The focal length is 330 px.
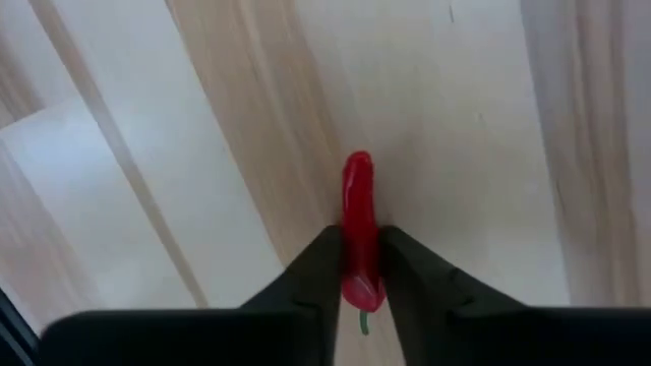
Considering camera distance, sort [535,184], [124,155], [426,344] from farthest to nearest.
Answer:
[124,155] → [535,184] → [426,344]

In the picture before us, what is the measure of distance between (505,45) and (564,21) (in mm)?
13

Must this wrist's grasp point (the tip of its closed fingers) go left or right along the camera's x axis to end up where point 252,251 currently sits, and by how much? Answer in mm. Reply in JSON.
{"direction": "left", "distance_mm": 39}

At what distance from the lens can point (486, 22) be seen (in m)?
0.082

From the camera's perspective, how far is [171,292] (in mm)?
138

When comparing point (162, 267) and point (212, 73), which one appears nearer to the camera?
point (212, 73)

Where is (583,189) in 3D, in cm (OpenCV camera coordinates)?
(7.0, 0.1, 9.0)

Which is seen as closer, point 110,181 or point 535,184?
point 535,184

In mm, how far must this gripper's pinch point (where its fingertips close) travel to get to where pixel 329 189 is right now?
20

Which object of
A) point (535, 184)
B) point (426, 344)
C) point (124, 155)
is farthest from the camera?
point (124, 155)

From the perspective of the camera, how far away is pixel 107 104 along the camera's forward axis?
0.370ft

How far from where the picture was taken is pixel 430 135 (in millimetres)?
94

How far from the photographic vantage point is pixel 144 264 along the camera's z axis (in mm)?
135

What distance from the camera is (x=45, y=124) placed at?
0.397ft

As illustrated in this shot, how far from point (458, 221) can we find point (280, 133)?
0.202 feet

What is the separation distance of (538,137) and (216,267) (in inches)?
4.62

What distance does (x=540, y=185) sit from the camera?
0.303 feet

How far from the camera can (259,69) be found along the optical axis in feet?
0.320

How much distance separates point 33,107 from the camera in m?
0.120

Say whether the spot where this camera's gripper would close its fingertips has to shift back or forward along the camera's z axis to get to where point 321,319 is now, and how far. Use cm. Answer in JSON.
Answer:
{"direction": "back", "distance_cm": 5.6}

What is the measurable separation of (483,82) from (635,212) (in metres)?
0.056

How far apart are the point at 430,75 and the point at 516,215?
1.90 inches

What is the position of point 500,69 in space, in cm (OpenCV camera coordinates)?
(4.4, -3.0, 8.5)

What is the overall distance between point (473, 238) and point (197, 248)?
99 millimetres

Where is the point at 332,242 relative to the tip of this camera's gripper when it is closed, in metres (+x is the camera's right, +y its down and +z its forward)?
(-0.010, -0.003, -0.020)

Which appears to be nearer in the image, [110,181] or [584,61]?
[584,61]

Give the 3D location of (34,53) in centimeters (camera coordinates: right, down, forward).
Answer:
(-10.2, -4.5, 11.2)
